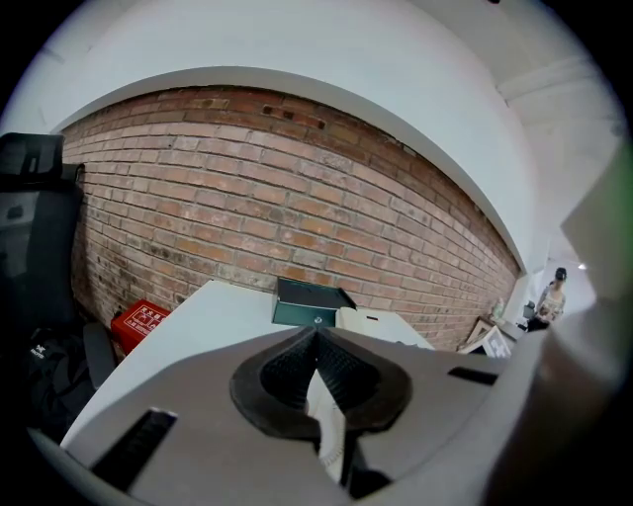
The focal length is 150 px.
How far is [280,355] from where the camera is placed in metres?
0.066

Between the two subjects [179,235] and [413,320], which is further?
[413,320]

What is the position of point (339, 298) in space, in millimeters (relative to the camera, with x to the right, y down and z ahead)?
(79, 154, 483)

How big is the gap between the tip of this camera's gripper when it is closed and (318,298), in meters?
0.345

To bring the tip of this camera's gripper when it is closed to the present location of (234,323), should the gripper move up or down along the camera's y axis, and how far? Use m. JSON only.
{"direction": "down", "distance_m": 0.123}

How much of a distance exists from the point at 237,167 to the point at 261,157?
8.4 centimetres

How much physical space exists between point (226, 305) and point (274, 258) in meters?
0.212

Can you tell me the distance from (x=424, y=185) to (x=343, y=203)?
397 millimetres

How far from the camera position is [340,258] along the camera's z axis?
21.20 inches

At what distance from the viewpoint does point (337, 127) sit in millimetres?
436

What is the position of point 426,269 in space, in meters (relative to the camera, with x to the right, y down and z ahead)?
(0.535, 0.080, 0.625)

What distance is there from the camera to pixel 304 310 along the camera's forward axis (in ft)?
1.259

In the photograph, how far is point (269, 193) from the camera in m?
0.453

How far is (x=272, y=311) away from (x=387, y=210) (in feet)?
1.740

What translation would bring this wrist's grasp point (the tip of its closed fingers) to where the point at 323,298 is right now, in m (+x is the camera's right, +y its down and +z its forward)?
(0.016, 0.091, 0.343)

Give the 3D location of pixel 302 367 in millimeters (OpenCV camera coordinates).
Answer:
(-9, 75, 84)

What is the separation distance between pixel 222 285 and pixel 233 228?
0.202 metres

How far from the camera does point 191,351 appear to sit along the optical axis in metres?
0.203

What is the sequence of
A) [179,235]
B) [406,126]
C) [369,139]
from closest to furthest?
[406,126] → [179,235] → [369,139]

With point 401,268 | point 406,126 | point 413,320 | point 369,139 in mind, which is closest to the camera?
point 406,126

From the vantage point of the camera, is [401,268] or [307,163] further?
[401,268]

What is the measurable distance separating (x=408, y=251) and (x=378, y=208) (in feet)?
0.793

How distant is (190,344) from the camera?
0.215 metres

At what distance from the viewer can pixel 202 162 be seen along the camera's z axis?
38.9 centimetres

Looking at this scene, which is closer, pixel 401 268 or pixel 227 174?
pixel 227 174

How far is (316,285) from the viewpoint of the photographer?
21.24 inches

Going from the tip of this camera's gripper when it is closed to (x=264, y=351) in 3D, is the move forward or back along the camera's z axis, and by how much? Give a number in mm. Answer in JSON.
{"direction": "back", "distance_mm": 43}
